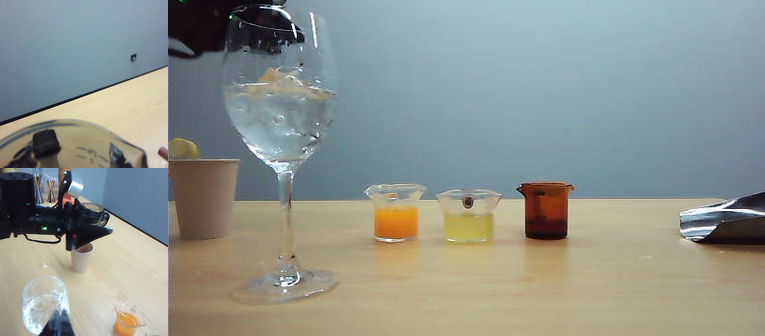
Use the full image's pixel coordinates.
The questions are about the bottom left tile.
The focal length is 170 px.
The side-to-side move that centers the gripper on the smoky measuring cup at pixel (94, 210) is 40 millimeters right.
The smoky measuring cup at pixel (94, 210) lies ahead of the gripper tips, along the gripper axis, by 292 millimeters.
